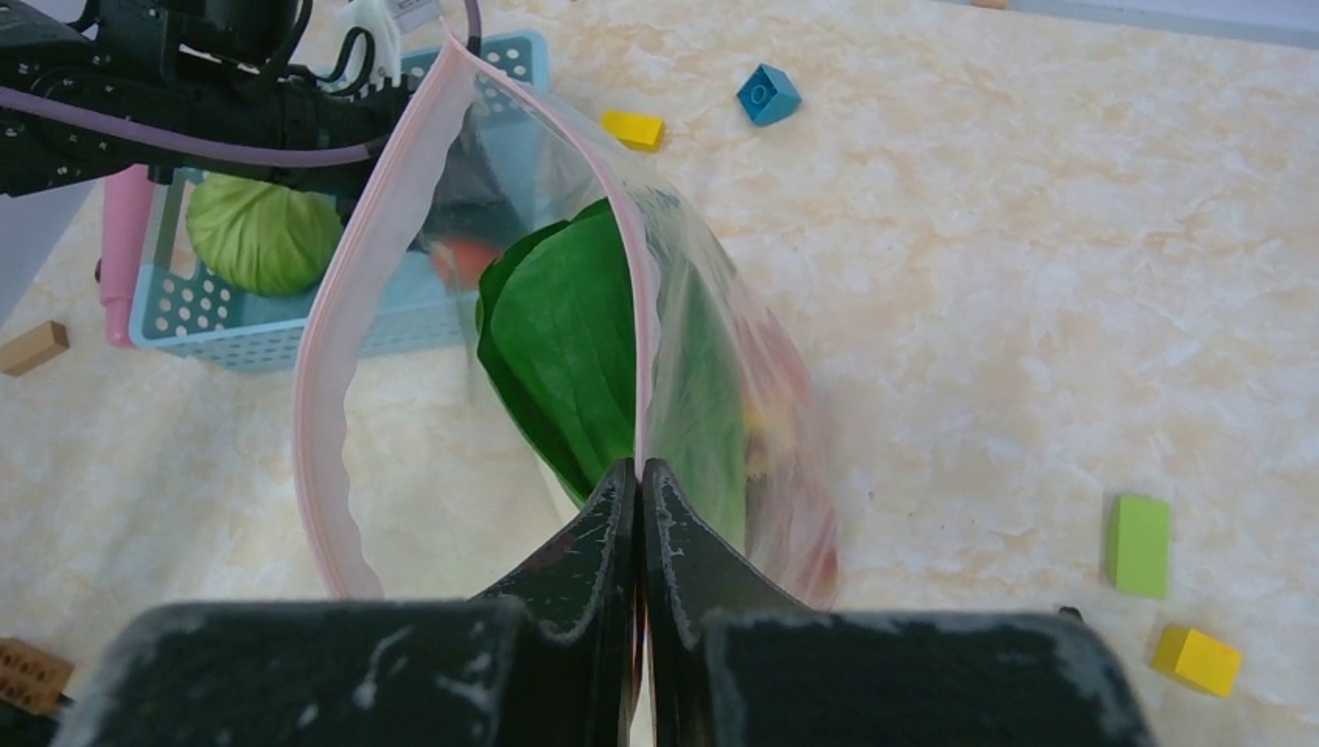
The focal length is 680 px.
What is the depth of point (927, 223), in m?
0.475
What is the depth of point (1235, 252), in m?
0.435
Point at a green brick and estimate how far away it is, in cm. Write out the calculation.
Location: (1142, 514)
Endpoints: (1136, 594), (1140, 497)
Apparent size = √((1140 - 1136)² + (594 - 497)²) = 97 px
Physical size ≈ 5.4 cm
Distance from the camera = focal length × physical size / apparent size = 680 × 5.4 / 97 = 37.9 cm
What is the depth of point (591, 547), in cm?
9.3
